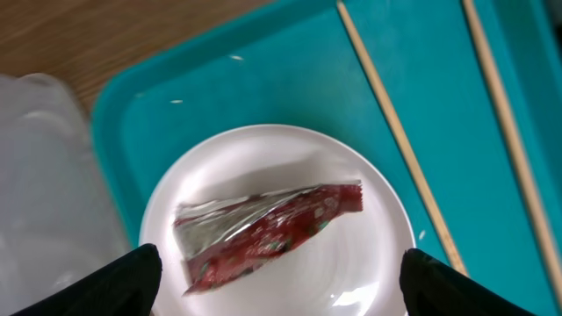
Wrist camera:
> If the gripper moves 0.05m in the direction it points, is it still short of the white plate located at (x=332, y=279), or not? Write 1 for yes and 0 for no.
1
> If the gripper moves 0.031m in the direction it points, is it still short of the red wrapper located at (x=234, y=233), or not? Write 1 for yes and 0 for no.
1
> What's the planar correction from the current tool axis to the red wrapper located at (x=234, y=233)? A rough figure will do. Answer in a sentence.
It's 3cm to the left and 5cm down in the gripper's frame.
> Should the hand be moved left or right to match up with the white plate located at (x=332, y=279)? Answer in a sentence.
To grasp the white plate located at (x=332, y=279), the jaws have to slide right.
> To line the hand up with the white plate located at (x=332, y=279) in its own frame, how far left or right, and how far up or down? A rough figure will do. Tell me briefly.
Move the gripper 4cm to the right and 10cm down.
